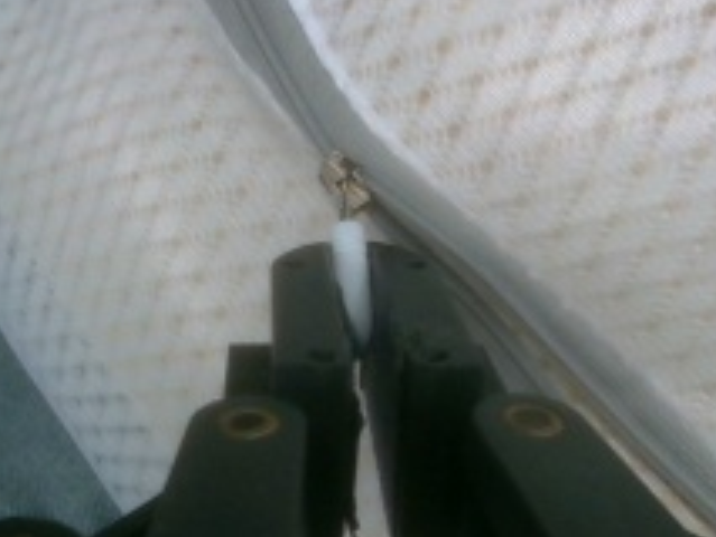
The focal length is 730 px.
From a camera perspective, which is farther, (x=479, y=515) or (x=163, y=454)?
(x=163, y=454)

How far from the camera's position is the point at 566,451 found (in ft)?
0.21

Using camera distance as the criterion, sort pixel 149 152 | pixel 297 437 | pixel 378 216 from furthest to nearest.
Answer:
pixel 149 152 > pixel 378 216 > pixel 297 437

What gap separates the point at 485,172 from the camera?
4.80 inches

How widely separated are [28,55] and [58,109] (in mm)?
13

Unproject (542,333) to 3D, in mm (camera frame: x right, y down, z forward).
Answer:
(26, 9, 109)

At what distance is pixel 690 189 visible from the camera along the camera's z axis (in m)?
0.12

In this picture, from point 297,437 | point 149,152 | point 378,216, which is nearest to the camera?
point 297,437

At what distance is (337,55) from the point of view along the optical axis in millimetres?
129

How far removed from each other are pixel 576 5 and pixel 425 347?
0.243ft

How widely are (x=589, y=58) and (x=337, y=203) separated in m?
0.05

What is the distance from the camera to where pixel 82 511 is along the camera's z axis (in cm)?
18.5

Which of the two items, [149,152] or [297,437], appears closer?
[297,437]

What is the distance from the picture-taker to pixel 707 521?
0.12 m

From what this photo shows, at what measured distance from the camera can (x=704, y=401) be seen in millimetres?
124

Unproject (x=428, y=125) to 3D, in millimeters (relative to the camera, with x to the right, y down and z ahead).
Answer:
(12, -24, 126)

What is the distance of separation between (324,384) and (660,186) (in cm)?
7.4

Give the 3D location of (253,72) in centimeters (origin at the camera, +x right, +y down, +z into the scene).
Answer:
(-1.9, -3.6, 13.2)

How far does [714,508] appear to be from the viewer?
0.396 feet

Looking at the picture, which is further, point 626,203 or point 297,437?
point 626,203

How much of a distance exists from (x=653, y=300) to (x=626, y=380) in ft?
0.05

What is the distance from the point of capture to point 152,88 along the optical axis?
0.14 meters
